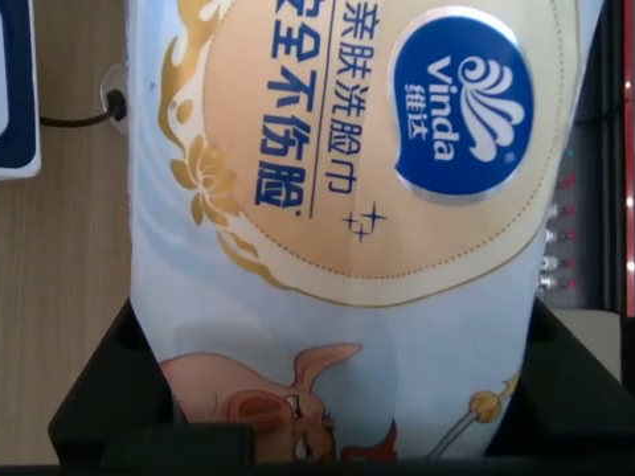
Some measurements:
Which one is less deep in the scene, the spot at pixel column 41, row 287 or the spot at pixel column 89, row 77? The spot at pixel column 41, row 287 is the nearer one.
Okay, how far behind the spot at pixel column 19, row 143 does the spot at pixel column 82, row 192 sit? Around 122 millimeters deeper.
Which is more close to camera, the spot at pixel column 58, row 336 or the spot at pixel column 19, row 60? Should be the spot at pixel column 19, row 60.
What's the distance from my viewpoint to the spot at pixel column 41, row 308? 276 millimeters from the camera.
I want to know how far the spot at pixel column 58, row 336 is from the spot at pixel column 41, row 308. Somewhere around 28 millimeters.
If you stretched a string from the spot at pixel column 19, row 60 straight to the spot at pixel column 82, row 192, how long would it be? I'd say 143 millimeters.
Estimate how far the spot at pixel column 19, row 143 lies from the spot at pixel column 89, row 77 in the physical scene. approx 158 millimeters
